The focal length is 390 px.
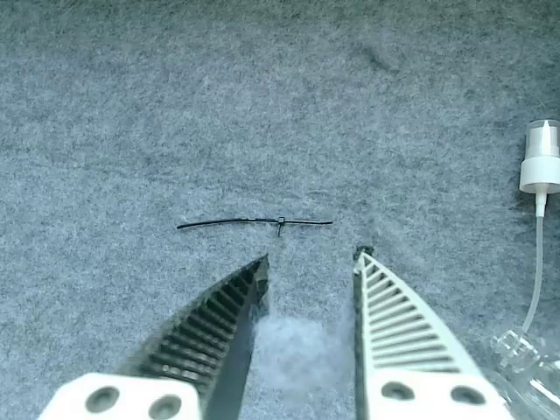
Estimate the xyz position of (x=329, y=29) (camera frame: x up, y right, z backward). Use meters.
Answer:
(0.131, 0.036, -0.289)

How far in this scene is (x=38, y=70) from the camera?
336 millimetres

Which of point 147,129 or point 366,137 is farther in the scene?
point 147,129

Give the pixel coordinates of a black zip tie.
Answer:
[280,220]

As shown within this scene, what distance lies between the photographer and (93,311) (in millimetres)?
285

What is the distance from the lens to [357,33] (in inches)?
11.20

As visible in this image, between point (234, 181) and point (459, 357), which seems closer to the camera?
point (459, 357)

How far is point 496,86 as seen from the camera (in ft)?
0.848

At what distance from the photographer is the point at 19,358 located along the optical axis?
291 mm

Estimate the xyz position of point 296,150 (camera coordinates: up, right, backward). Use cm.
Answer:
(4.2, 1.2, -27.7)

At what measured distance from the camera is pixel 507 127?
0.252 m

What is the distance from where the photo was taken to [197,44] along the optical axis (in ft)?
1.015

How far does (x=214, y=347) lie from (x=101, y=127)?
26.9cm

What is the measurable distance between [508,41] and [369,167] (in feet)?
0.406

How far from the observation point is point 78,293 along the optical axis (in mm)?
291

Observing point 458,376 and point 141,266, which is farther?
point 141,266

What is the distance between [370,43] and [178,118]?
0.495 feet

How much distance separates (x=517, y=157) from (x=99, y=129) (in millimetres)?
299
